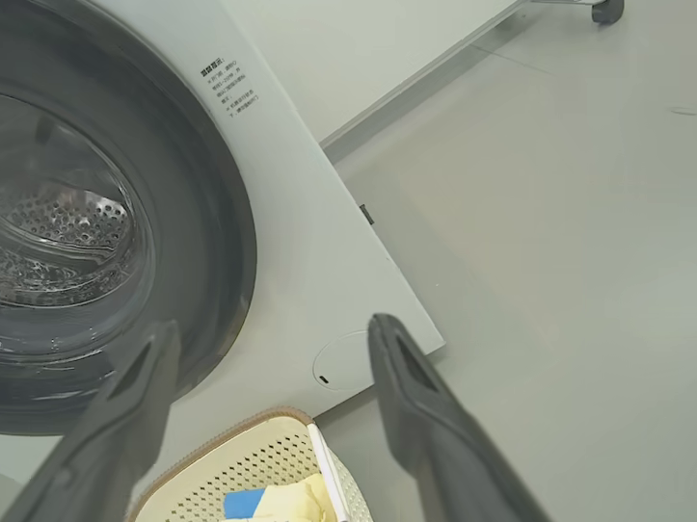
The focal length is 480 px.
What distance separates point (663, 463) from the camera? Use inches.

18.4

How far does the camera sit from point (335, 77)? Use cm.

102.4

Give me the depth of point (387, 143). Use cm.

111.2

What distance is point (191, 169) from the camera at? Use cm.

37.2

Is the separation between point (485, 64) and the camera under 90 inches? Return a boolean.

true

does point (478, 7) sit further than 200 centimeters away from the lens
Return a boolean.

false

